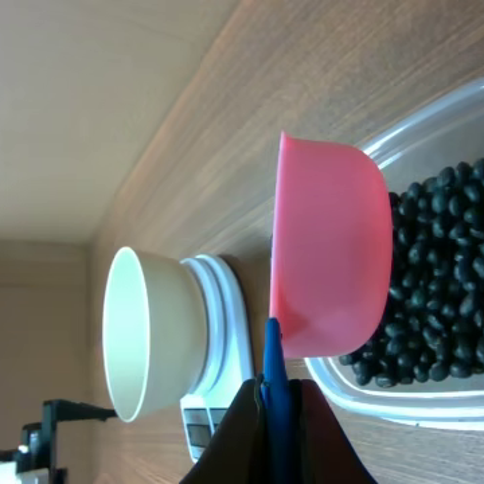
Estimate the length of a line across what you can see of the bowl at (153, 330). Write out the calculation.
Actual size: about 13.6 cm
Edges: (154, 254), (154, 409)
Apparent size = 409 - 254 = 155 px
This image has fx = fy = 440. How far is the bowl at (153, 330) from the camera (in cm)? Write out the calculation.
Distance = focal length * actual size / apparent size = 440 * 13.6 / 155 = 38.6 cm
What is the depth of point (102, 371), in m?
0.945
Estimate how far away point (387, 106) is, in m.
0.286
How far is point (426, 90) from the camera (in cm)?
26.0
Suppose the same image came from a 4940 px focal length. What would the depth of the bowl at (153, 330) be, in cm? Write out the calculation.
Distance = focal length * actual size / apparent size = 4940 * 13.6 / 155 = 433.4 cm
